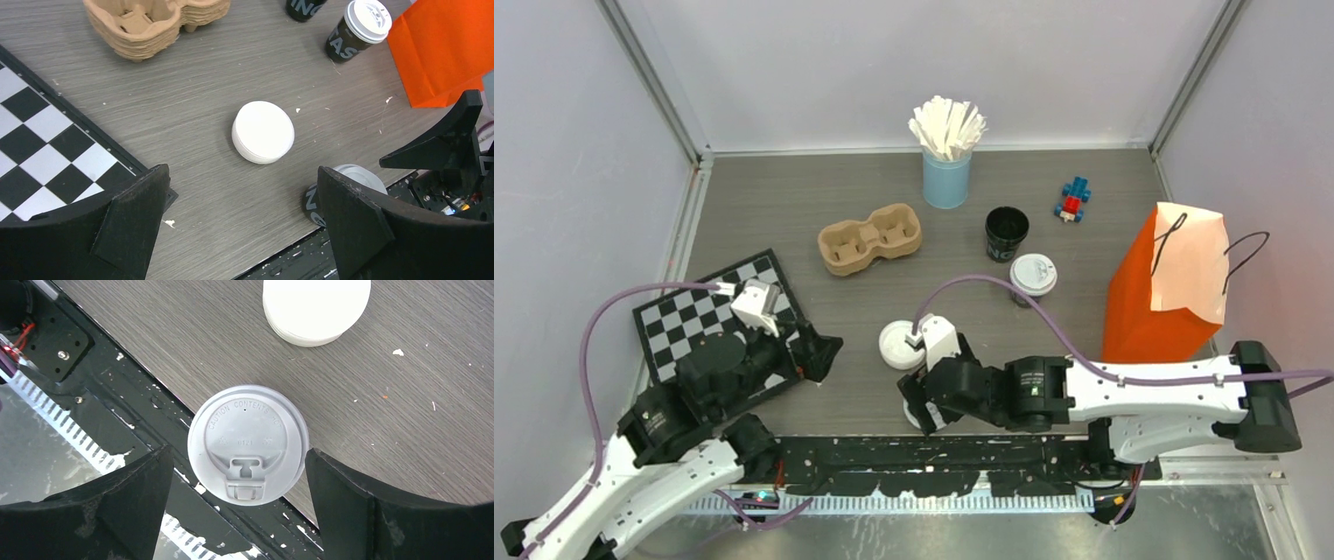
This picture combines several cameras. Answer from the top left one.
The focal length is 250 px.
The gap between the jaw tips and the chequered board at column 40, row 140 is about 28 cm.
